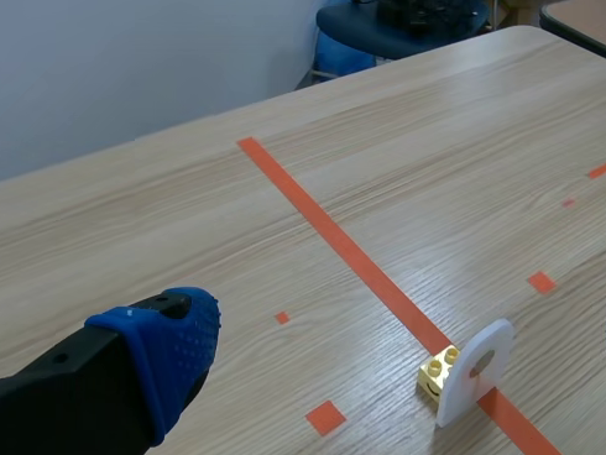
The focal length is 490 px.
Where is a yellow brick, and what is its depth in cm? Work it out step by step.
Pixel: (431, 377)
Endpoints: (425, 391), (444, 350)
Apparent span = sqrt((444 - 425)**2 + (391 - 350)**2) = 45 px
Physical span ~ 3.1 cm
Distance from the camera = focal length * physical span / apparent span = 490 * 3.1 / 45 = 33.8 cm
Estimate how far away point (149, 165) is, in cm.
47.2
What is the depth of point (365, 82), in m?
0.592
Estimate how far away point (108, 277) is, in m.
0.382
